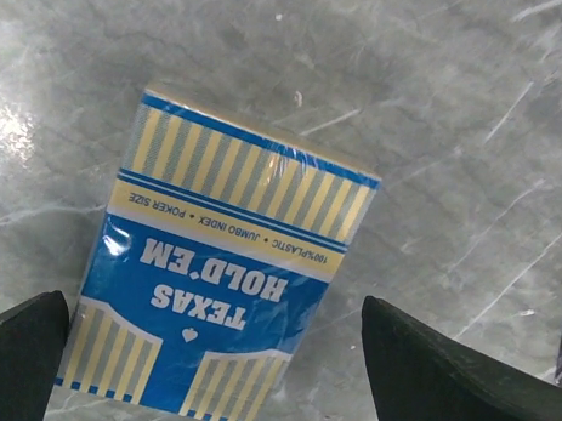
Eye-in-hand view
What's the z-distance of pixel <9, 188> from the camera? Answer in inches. 5.7 inches
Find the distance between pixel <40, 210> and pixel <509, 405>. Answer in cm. 12.9 centimeters
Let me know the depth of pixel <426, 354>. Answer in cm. 10.1 centimeters
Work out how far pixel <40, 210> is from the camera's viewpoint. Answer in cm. 14.8 centimeters
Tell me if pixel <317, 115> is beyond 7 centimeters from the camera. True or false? True
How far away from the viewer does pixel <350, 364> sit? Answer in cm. 18.8 centimeters
